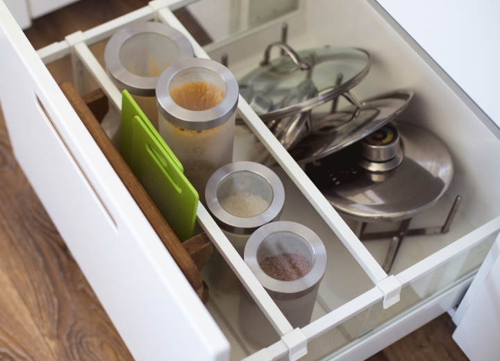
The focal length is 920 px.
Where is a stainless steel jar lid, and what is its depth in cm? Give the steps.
Location: (126, 73)
Edge pixels: (110, 75), (180, 32)
Apparent size = sqrt((180 - 110)^2 + (75 - 32)^2) = 82 px
Real size: about 10.3 cm
Depth = focal length * real size / apparent size = 920 * 10.3 / 82 = 115.6 cm
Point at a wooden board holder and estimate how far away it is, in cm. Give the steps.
Location: (176, 248)
Edge pixels: (66, 82), (207, 298)
Apparent size = sqrt((207 - 66)^2 + (298 - 82)^2) = 258 px
Real size: about 28.8 cm
Depth = focal length * real size / apparent size = 920 * 28.8 / 258 = 102.7 cm
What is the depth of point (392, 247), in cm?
120.1
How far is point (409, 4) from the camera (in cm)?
105.1
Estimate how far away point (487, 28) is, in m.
0.969
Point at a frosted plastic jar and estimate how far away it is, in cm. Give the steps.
Location: (198, 116)
Edge pixels: (194, 58), (203, 201)
Apparent size = sqrt((203 - 194)^2 + (201 - 58)^2) = 143 px
Real size: about 16.7 cm
Depth = focal length * real size / apparent size = 920 * 16.7 / 143 = 107.4 cm
